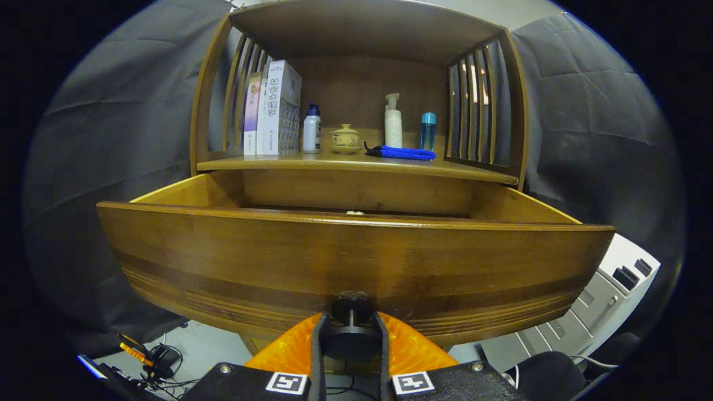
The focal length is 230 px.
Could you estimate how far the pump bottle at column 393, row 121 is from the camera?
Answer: Around 21.4 inches.
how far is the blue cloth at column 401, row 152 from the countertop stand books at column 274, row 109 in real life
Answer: Best guess: 11.3 inches.
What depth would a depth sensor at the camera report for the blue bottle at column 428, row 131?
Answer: The depth is 21.3 inches.
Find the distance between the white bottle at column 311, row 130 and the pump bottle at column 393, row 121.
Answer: Roughly 8.1 inches in a straight line.
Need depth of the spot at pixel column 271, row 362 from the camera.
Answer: Roughly 2.7 inches.
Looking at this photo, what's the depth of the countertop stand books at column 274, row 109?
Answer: It's about 16.1 inches away.
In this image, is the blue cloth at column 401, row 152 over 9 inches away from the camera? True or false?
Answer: True
